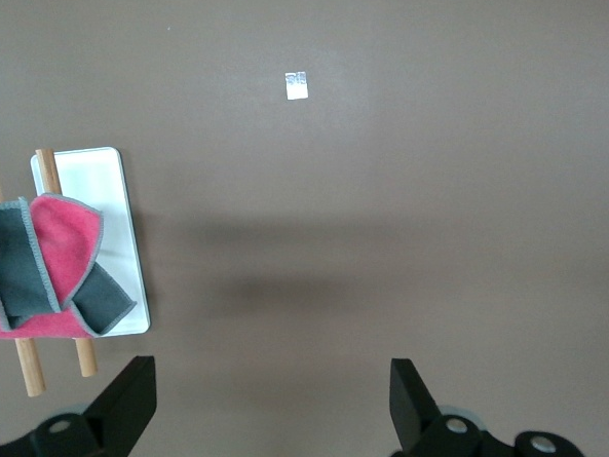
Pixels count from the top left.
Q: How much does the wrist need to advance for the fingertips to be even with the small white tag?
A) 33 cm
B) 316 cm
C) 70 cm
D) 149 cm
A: A) 33 cm
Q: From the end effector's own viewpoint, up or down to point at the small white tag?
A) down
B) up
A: B) up
